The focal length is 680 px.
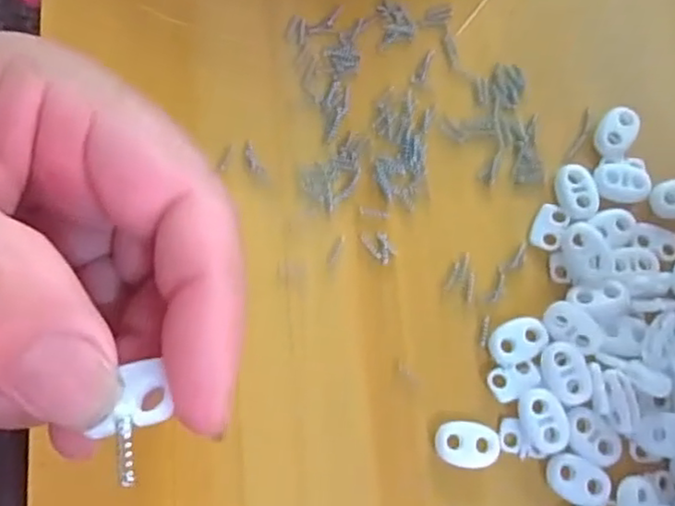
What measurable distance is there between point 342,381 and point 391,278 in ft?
0.140

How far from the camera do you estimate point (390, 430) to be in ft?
0.780

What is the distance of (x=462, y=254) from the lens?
0.257 meters

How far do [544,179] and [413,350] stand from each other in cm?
8.7

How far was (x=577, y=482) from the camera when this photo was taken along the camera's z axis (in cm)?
23.3

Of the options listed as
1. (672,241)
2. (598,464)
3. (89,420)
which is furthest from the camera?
(672,241)

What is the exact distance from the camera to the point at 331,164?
0.264m

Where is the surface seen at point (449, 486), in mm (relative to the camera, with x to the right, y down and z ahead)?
(39, 81, 234)

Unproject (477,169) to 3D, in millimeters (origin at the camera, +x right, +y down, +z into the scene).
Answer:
(55, -33, 267)

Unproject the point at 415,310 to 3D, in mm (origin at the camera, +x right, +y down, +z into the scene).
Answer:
(29, 21, 251)

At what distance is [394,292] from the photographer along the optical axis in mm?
253

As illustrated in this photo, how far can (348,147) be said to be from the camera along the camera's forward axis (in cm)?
26.6

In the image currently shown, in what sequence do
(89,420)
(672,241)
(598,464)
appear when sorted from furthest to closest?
(672,241)
(598,464)
(89,420)

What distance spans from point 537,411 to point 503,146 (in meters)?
0.103

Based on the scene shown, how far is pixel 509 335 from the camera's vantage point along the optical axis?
0.246 m

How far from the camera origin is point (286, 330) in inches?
9.60

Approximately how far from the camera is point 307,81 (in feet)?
0.888

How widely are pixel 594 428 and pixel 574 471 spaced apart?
0.017m

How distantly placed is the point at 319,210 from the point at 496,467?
0.372 feet

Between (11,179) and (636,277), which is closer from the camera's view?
(11,179)

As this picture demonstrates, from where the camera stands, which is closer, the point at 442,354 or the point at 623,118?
the point at 442,354

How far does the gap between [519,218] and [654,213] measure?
0.055 metres
